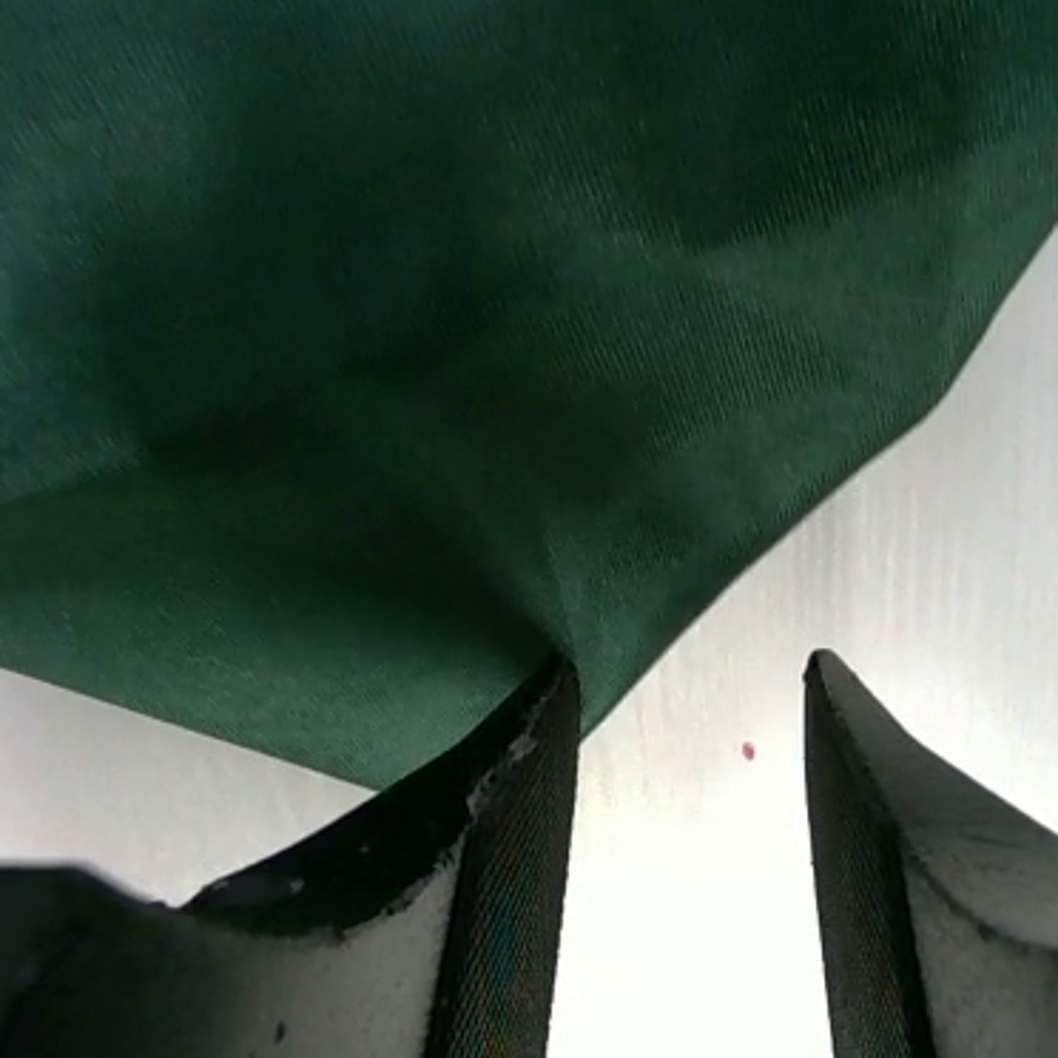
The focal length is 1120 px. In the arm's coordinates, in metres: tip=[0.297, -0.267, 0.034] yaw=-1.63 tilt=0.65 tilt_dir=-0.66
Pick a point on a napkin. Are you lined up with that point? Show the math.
Napkin: pixel (479, 248)
Where the gripper would land if lowered vertically: (640, 629)
Gap right in the image ~ -0.020 m
Gap up in the image ~ 0.055 m
Image right, in the arm's axes = (cos(yaw), sin(yaw)) = (cos(-1.63), sin(-1.63)) = (-0.059, -0.998)
Image up, in the arm's axes = (-sin(yaw), cos(yaw)) = (0.998, -0.059)
Move = gap right * image right + gap up * image up = -0.020 * (-0.059, -0.998) + 0.055 * (0.998, -0.059) = (0.056, 0.017) m
Target = tip + move = (0.297, -0.267) + (0.056, 0.017) = (0.353, -0.250) m
Length of the move = sqrt(0.056**2 + 0.017**2) = 0.059 m
Lined up (within 0.02 m)? 0.059 >= 0.02, so no
